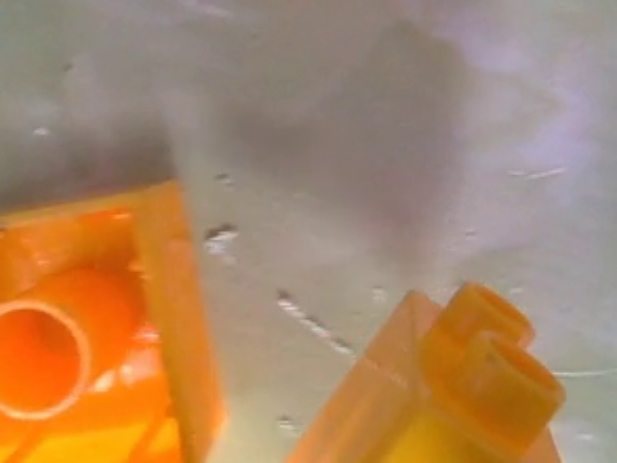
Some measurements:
Which sits further from the lens, the sloped orange brick located at 439,436 or the hollow-side-up orange brick located at 38,348?

The hollow-side-up orange brick

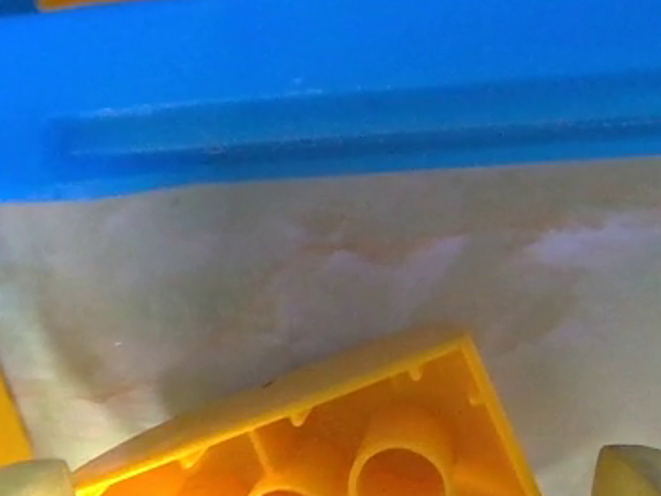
Which sits further from the lens, the surface at 230,27 or the surface at 468,237?

The surface at 468,237

